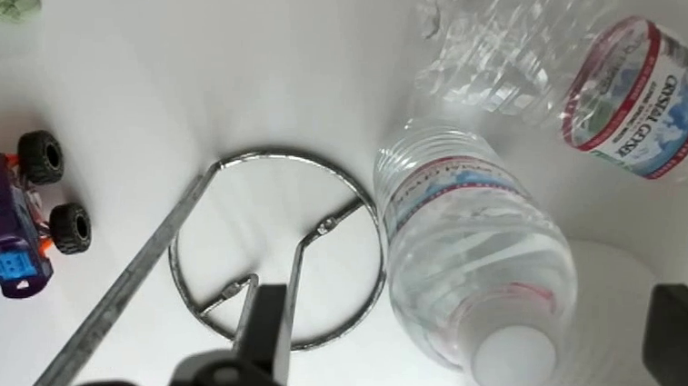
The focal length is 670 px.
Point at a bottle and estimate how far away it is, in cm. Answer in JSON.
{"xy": [533, 54], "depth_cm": 31.1}
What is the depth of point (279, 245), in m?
0.400
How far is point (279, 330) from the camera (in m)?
0.134
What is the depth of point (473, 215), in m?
0.215
